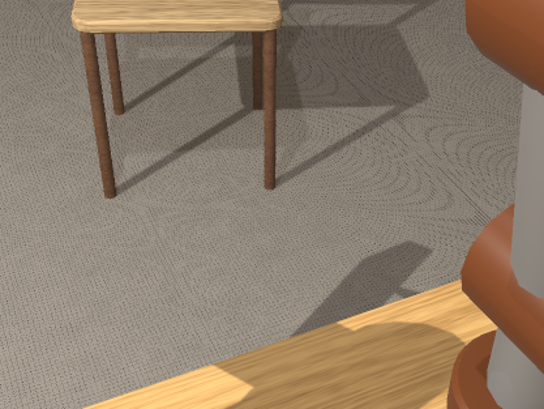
please estimate depth for the spot at pixel (467, 63)
I need it in metres. Round it. Digits only.

2.6

What's the camera's distance to the spot at pixel (502, 82) (metres)? Round it. Digits only.

2.5

Compared with the spot at pixel (535, 400), is the spot at pixel (536, 179) farther from the camera? Answer yes or no.

no

